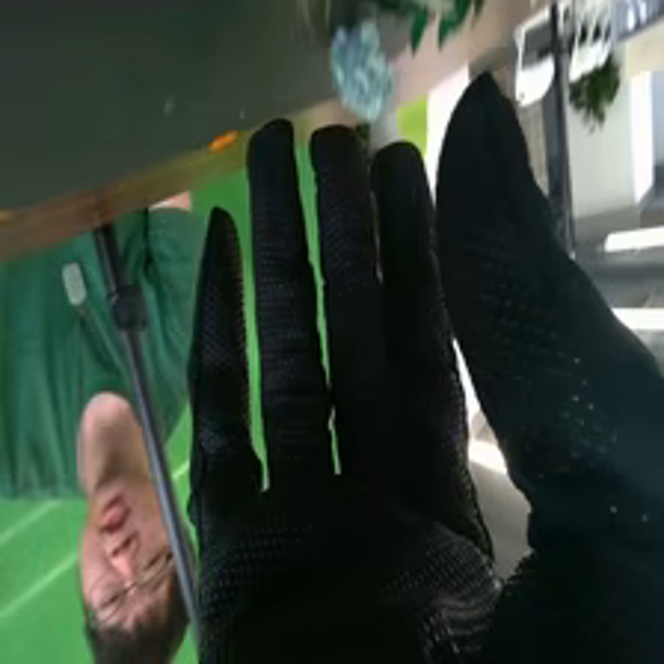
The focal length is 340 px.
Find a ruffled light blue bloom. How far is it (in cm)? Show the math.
Pixel: (363, 75)
Opposite edges: (337, 79), (389, 66)
Apparent span = √((389 - 337)² + (79 - 66)²) = 54 px
Real span ≈ 3.1 cm
Distance = focal length · real span / apparent span = 340 · 3.1 / 54 = 19.5 cm
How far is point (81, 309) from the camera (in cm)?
59.8
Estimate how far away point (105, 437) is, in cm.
60.4
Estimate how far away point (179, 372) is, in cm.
69.5
